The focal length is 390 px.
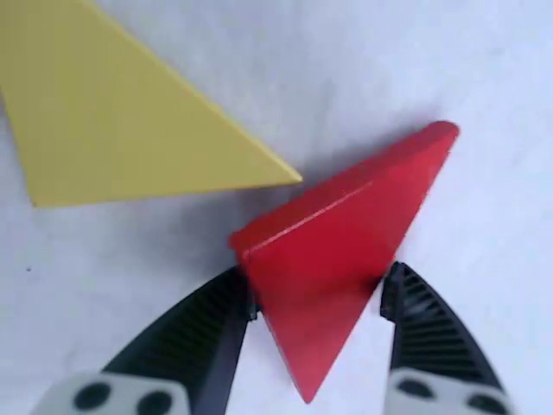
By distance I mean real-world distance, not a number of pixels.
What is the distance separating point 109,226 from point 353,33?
0.281ft

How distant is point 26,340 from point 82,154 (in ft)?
0.22

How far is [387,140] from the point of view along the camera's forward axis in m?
0.11

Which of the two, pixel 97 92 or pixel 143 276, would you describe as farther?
pixel 143 276

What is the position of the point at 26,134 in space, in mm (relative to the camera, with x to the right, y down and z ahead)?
(-66, -19, 100)

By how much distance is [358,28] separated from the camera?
101 mm

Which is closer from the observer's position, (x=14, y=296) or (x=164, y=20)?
(x=164, y=20)

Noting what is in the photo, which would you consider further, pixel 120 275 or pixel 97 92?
pixel 120 275

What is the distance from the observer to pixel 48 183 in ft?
0.34

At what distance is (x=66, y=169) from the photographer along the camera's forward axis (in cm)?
10.4

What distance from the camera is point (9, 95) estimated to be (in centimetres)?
9.5

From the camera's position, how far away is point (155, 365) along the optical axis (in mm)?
85

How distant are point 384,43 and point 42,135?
9.1cm

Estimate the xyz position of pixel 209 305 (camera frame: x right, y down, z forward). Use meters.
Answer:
(-0.020, 0.026, 0.102)

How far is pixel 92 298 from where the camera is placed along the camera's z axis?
12.1 centimetres

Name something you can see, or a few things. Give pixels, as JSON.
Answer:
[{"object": "red triangle", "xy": [346, 217]}]

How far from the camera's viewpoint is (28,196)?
0.11m

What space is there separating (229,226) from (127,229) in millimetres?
29
